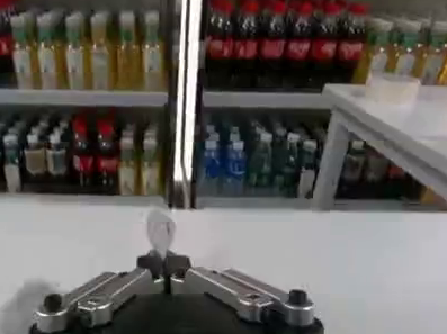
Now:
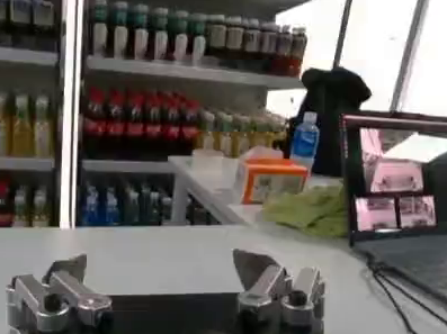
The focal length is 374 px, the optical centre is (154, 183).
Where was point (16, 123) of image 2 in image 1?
[121, 47]
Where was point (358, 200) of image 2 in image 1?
out of view
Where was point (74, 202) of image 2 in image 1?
[191, 146]
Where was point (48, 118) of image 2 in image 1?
[160, 39]
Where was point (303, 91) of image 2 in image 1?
out of view
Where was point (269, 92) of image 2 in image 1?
out of view
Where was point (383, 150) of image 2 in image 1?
out of view
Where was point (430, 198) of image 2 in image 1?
out of view
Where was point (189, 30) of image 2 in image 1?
out of view
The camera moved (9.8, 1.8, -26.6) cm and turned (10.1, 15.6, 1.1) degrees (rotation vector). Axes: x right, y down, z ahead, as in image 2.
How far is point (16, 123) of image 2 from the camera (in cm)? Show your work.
In image 1: (121, 47)
Lens distortion: small
Without the rotation = (121, 47) rotated by (-10.1, -15.6, -1.1) degrees = (15, 114)
Parallax in y = 114 - 123 = -9 px, too small to triangulate
Depth ≈ 127.5 cm
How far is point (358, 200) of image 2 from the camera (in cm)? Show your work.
In image 1: out of view, so can't triangulate
Depth ≈ 66.8 cm
